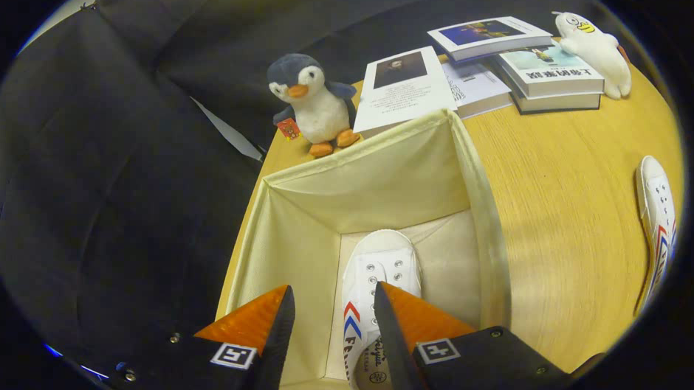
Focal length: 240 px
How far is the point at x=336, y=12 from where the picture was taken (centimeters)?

approx. 47.7 centimeters

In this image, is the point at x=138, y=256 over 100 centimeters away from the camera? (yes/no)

no

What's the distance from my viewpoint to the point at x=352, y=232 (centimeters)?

approx. 34.9 centimeters

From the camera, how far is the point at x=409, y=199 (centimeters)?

approx. 25.8 centimeters

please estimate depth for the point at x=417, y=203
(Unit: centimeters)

approx. 26.4 centimeters

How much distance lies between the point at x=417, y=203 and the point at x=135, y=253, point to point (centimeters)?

approx. 80.3 centimeters

